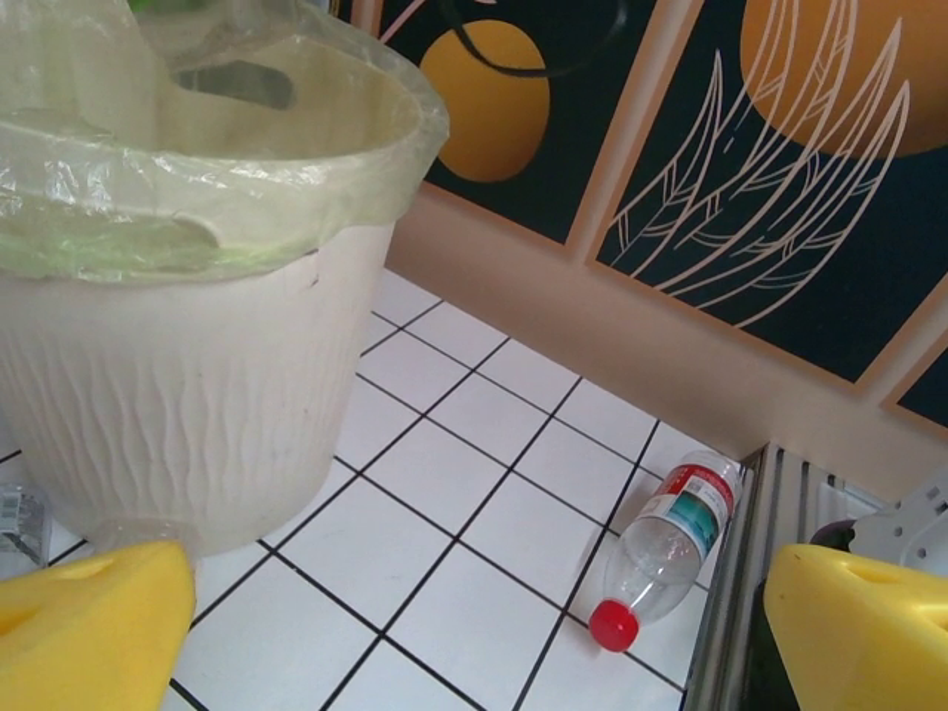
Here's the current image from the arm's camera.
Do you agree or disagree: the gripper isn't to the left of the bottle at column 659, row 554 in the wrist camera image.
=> Disagree
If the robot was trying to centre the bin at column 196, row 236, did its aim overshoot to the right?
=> Yes
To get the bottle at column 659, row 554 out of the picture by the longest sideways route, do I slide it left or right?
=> Left
